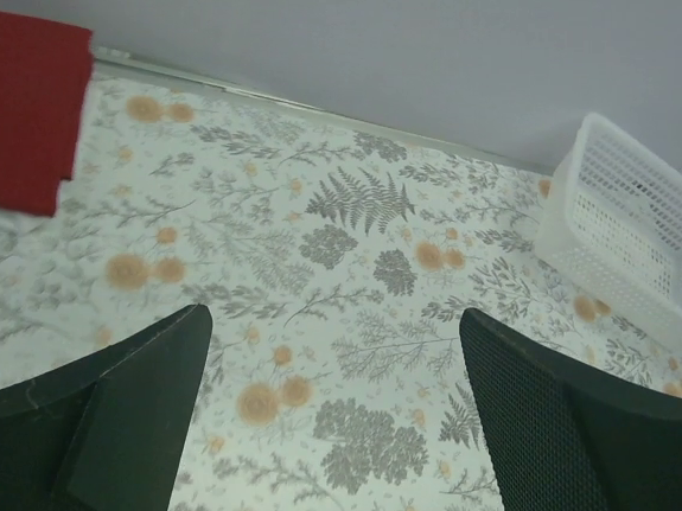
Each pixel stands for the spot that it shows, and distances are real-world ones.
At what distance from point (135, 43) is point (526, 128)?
566 millimetres

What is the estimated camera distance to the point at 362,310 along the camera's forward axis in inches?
20.99

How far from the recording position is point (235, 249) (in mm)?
504

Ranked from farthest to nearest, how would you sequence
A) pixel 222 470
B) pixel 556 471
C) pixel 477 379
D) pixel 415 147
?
pixel 415 147 → pixel 222 470 → pixel 477 379 → pixel 556 471

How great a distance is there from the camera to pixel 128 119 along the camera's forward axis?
1.701 ft

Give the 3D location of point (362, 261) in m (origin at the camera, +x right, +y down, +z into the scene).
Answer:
(0.026, 0.007, 0.561)

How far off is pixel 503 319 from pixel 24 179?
1.816 feet

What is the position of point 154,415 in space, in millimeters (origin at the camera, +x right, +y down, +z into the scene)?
(-43, 37, 105)

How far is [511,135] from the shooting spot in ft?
2.433

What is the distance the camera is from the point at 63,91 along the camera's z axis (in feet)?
1.476

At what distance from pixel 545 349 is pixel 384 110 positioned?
619 mm

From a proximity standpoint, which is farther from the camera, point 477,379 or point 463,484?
point 463,484

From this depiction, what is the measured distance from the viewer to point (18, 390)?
78 millimetres

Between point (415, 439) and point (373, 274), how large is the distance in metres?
0.190

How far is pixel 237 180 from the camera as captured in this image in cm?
54.0

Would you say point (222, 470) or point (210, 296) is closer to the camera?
point (222, 470)

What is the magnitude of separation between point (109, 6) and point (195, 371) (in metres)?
0.528

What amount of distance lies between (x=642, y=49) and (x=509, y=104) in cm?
16.9

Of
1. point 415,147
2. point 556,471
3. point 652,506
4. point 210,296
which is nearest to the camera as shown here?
point 652,506

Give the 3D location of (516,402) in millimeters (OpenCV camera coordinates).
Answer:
(39, 33, 104)

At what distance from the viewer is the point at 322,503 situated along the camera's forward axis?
432 millimetres

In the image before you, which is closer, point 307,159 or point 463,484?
point 463,484

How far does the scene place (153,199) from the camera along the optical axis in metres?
0.491
